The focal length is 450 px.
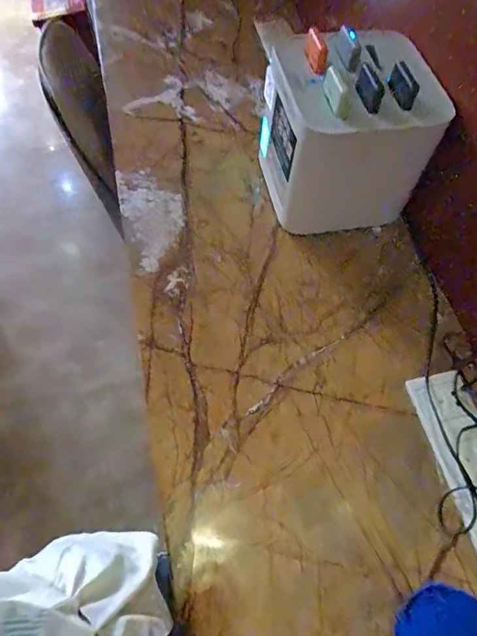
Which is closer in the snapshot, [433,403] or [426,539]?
[426,539]

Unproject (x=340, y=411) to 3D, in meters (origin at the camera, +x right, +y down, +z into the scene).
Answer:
(0.150, 0.137, 0.658)

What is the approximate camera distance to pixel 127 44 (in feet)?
3.44

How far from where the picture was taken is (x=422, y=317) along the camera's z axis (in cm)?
71.8

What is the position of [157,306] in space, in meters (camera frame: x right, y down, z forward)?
(-0.132, -0.019, 0.730)

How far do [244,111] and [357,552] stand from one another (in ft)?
2.84

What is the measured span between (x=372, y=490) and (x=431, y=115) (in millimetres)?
544

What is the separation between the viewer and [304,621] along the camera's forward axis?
21.06 inches

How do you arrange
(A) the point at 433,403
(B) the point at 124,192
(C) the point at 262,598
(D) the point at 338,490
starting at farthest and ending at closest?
1. (B) the point at 124,192
2. (A) the point at 433,403
3. (D) the point at 338,490
4. (C) the point at 262,598

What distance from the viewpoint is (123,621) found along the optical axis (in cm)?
41.5

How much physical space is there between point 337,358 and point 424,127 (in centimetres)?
37.4

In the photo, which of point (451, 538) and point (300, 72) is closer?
point (451, 538)

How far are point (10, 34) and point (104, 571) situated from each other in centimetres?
236.3

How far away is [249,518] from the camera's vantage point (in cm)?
58.2

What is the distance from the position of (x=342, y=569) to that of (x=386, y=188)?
1.892ft

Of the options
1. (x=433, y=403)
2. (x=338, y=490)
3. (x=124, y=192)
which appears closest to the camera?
(x=338, y=490)

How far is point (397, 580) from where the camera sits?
0.55 metres

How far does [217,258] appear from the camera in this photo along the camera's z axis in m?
0.78

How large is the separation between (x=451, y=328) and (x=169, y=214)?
0.51m

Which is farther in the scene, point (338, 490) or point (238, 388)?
point (238, 388)

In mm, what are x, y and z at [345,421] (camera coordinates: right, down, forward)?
(156, 150, 650)

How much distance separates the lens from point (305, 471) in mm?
613

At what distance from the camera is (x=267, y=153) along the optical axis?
782 mm
